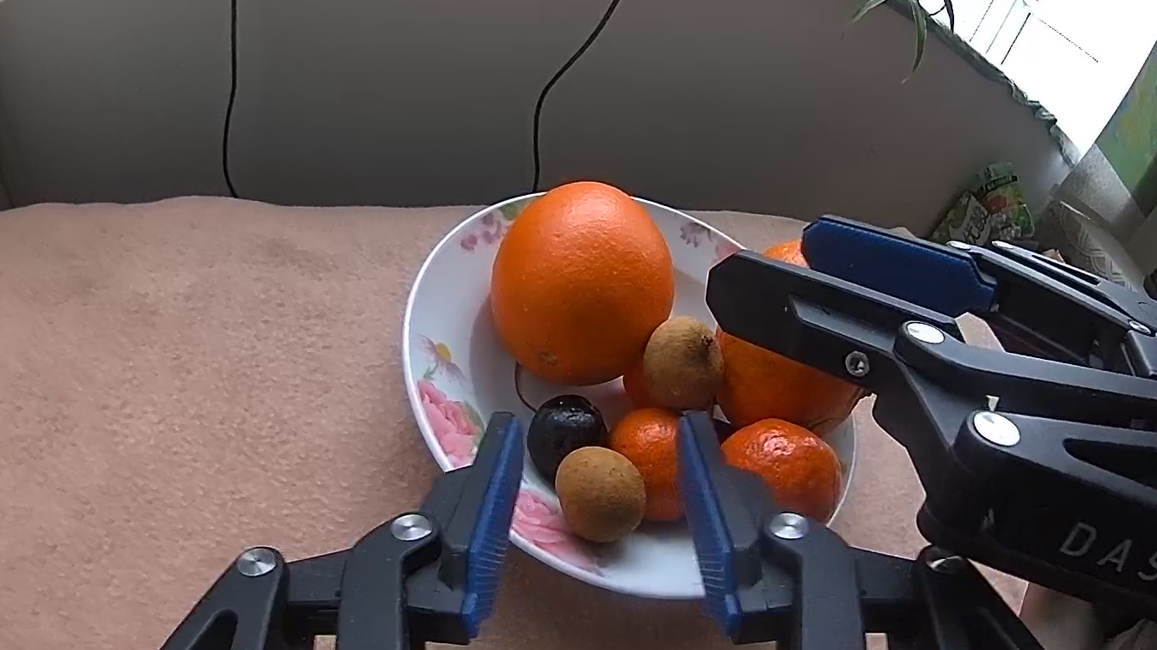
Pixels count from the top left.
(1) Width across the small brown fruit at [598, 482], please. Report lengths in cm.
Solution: 2.3 cm.
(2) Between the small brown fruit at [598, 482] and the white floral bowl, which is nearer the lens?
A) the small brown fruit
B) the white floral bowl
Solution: A) the small brown fruit
